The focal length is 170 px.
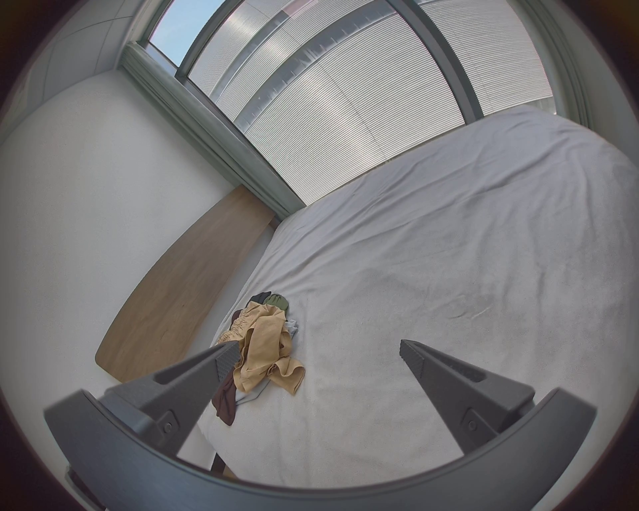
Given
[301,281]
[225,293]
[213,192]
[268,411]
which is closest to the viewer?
[268,411]

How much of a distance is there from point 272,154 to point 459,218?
1284 millimetres

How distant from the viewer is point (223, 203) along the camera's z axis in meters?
1.123

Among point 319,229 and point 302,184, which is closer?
point 319,229

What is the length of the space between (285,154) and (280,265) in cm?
87.2

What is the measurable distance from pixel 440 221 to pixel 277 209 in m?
1.243

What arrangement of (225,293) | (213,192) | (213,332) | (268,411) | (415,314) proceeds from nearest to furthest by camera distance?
(415,314) < (268,411) < (213,332) < (225,293) < (213,192)

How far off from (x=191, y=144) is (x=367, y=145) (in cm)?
137.9

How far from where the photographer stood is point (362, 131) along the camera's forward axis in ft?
3.126

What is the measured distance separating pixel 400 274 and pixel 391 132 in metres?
1.022

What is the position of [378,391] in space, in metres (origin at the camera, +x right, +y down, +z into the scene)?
(0.102, 0.232, 0.240)

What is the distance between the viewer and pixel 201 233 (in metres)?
0.944

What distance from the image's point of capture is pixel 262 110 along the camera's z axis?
3.146 ft

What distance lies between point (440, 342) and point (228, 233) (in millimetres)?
1213

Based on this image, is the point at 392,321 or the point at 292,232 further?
the point at 292,232

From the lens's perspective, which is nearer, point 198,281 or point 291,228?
point 198,281

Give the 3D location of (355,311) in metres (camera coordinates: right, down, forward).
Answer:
(0.086, 0.131, 0.392)

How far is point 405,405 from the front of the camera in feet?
0.648

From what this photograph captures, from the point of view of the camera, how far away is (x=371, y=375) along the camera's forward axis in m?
0.268

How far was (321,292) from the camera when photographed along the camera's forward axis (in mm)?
517

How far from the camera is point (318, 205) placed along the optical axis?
3.765ft

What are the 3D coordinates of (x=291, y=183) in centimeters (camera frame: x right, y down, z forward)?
(-22.2, -57.9, 131.8)

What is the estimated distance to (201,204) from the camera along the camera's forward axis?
3.467ft
